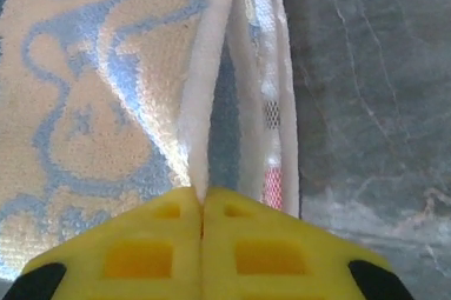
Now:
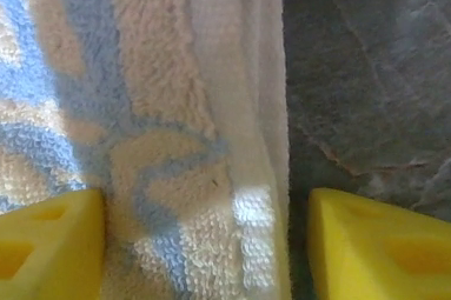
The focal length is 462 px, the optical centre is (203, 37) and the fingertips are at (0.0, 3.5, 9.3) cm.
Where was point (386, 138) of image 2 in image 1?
[335, 167]
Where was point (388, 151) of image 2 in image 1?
[335, 174]
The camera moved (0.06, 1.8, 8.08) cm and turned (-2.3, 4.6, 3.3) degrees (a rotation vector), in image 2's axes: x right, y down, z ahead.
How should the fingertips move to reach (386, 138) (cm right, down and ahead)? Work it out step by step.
Same point in image 1: (335, 167)
Lens distortion: small
Corrected for the turn = (335, 167) rotated by (2.3, -4.6, -3.3) degrees = (301, 138)
Parallax in x = 301 - 386 = -85 px
Pixels from centre = 301 - 203 = 98 px
Depth = (focal length * move right - pixels from centre * move ahead) / parallax = (462 * 0.06 - 98 * 8.08) / (-85) = (27.72 - 791.84) / (-85) = -764.12 / (-85) = 9.0 cm
Right of the camera = (x - centre x) * depth / focal length = (386 - 203) * 9.0 / 462 = 3.6 cm
Down from the camera = (y - centre y) * depth / focal length = (138 - 37) * 9.0 / 462 = 2.0 cm
Offset = (right, down, depth) - fingertips = (3.6, 2.0, 9.0) - (0.0, 3.5, 9.3) = (3.6, -1.5, -0.3) cm
Between the fingers? maybe
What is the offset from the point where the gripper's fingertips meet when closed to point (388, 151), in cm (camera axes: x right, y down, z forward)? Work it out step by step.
Same point in image 1: (335, 174)
Lens distortion: small
Corrected for the turn = (335, 174) rotated by (2.3, -4.6, -3.3) degrees = (301, 145)
Parallax in x = 301 - 388 = -87 px
Pixels from centre = 301 - 203 = 98 px
Depth = (focal length * move right - pixels from centre * move ahead) / parallax = (462 * 0.06 - 98 * 8.08) / (-87) = (27.72 - 791.84) / (-87) = -764.12 / (-87) = 8.8 cm
Right of the camera = (x - centre x) * depth / focal length = (388 - 203) * 8.8 / 462 = 3.5 cm
Down from the camera = (y - centre y) * depth / focal length = (151 - 37) * 8.8 / 462 = 2.2 cm
Offset = (right, down, depth) - fingertips = (3.5, 2.2, 8.8) - (0.0, 3.5, 9.3) = (3.5, -1.3, -0.5) cm
Between the fingers? maybe
